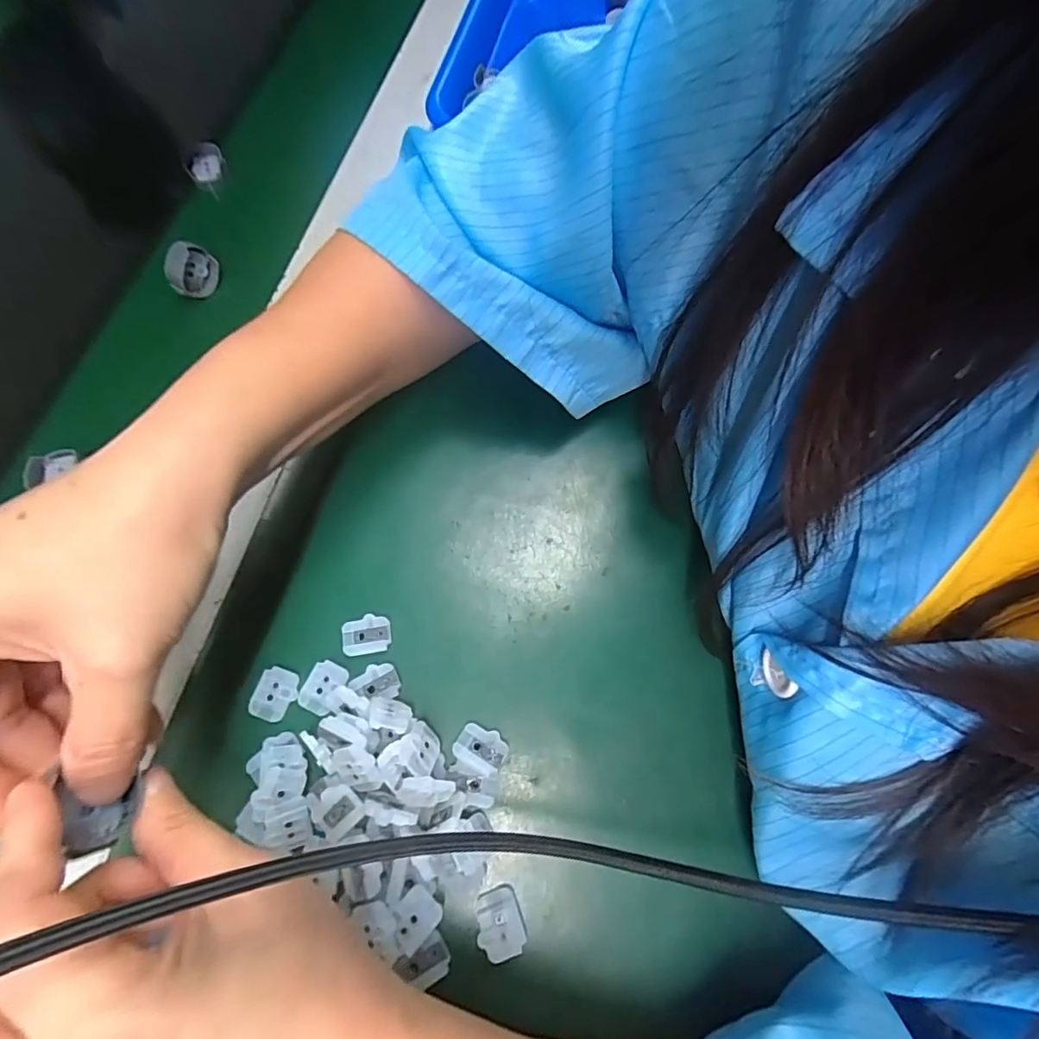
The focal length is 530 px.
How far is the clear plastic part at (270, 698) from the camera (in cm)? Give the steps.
Edges: (287, 669), (262, 720)
Actual span ≈ 2.5 cm
Span in pixels = √((287 - 262)² + (720 - 669)²) = 57 px
Distance from the camera = focal length · actual span / span in pixels = 530 · 2.5 / 57 = 23.2 cm
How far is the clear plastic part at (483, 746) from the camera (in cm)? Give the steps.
Edges: (451, 749), (508, 749)
Actual span ≈ 2.4 cm
Span in pixels = 508 - 451 = 57 px
Distance from the camera = focal length · actual span / span in pixels = 530 · 2.4 / 57 = 22.3 cm
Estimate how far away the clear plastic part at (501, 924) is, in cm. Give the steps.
Edges: (501, 884), (501, 964)
Actual span ≈ 3.1 cm
Span in pixels = 964 - 884 = 80 px
Distance from the camera = focal length · actual span / span in pixels = 530 · 3.1 / 80 = 20.5 cm
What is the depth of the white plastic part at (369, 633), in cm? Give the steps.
Edges: (341, 635), (392, 635)
Actual span ≈ 2.3 cm
Span in pixels = 392 - 341 = 51 px
Distance from the camera = focal length · actual span / span in pixels = 530 · 2.3 / 51 = 23.9 cm
